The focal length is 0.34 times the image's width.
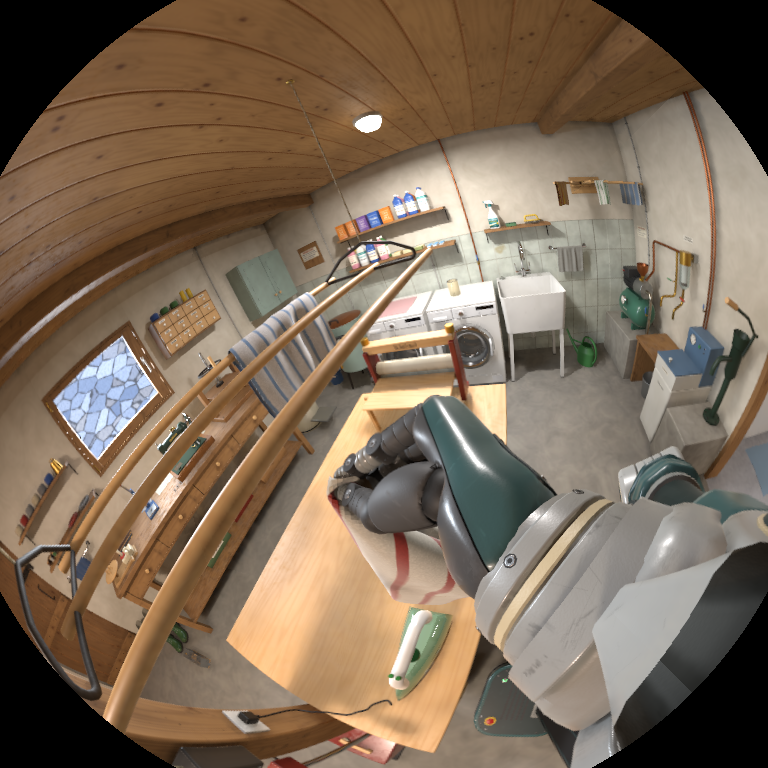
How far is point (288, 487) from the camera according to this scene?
2225mm

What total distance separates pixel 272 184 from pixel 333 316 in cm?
188.9

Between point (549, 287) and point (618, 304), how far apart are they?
89.7 cm

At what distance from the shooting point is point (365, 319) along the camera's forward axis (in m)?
0.378

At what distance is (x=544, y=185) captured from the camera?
1.538 m

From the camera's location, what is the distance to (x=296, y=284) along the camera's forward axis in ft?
10.106

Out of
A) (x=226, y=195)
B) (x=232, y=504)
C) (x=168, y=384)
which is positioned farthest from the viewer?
(x=168, y=384)

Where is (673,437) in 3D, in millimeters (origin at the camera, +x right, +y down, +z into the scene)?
(1742, 322, 860)

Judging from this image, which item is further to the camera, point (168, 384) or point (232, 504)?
point (168, 384)

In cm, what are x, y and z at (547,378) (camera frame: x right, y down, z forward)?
(155.0, -5.2, 216.4)

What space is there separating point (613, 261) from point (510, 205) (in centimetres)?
117.3

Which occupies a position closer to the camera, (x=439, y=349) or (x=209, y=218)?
(x=209, y=218)

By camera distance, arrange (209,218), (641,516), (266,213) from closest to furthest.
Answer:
(641,516), (209,218), (266,213)

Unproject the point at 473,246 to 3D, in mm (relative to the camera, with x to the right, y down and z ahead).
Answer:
(851, -1307, 2168)

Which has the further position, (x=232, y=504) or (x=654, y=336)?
(x=654, y=336)

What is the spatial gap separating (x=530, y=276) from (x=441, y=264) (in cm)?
88.6

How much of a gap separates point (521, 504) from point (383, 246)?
2594mm

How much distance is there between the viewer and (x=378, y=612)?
20.92 inches

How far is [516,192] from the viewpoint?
5.535 feet

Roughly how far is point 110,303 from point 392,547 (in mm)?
2495

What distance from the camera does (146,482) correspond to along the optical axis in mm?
229

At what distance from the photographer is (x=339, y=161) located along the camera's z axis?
1568 millimetres

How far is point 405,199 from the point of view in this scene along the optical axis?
1.916 meters
